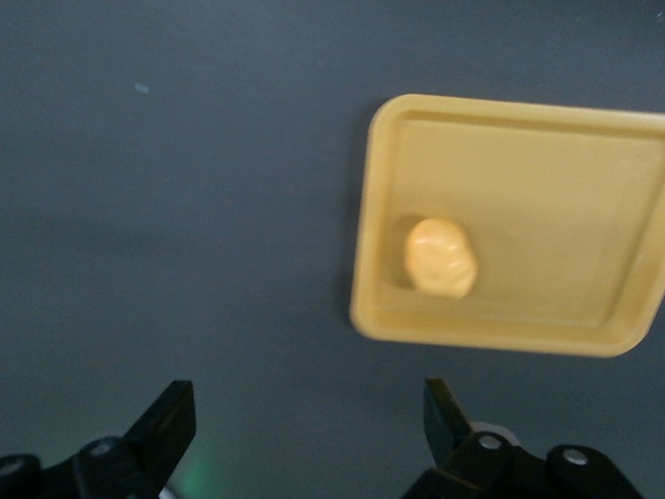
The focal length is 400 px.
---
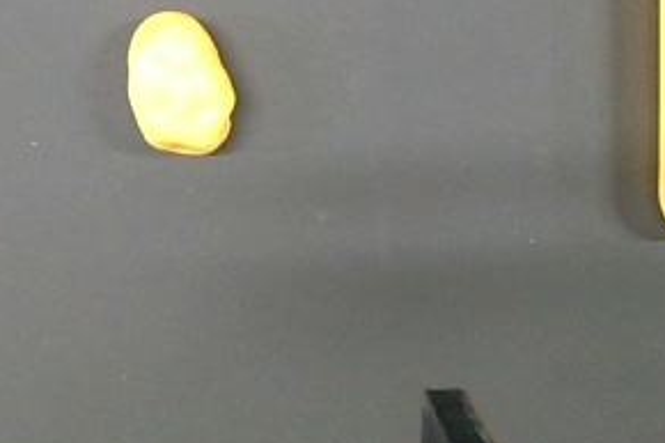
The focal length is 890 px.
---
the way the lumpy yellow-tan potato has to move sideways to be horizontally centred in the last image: right.
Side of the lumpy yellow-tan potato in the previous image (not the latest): right.
